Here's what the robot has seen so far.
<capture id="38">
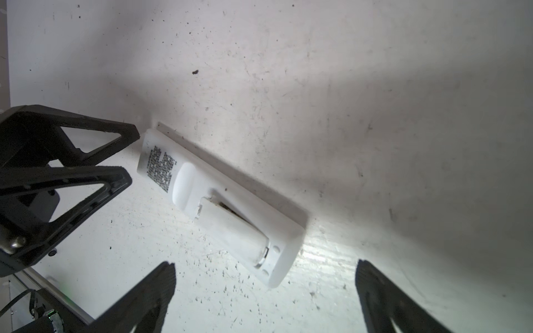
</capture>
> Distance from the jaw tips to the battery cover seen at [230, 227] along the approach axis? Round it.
5 centimetres
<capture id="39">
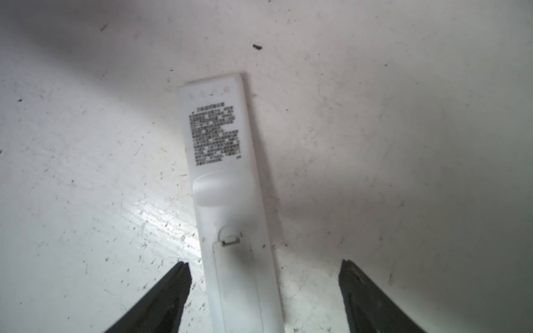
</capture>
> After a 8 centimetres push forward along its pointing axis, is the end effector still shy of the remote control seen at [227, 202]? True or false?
false
